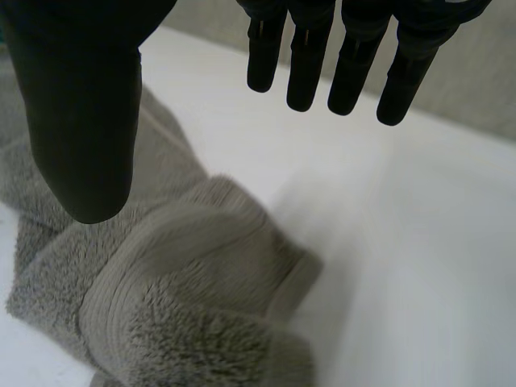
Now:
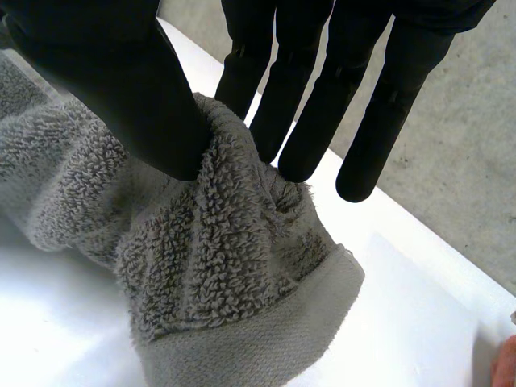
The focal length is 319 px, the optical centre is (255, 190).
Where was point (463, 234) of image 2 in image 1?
[489, 115]
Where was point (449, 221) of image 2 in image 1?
[470, 106]
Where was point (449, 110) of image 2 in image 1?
out of view
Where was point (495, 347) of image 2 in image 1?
out of view
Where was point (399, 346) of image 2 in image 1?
[463, 257]
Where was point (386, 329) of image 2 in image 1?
[443, 243]
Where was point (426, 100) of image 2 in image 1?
out of view
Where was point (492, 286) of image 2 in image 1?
out of view
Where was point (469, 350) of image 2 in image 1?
out of view
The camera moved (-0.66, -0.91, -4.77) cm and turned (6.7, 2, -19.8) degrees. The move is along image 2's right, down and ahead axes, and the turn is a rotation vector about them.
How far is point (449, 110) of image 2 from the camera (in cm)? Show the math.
In image 1: out of view, so can't triangulate
Estimated depth ≈ 55.9 cm
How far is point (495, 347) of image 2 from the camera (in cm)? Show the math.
In image 1: out of view, so can't triangulate
Estimated depth ≈ 41.1 cm
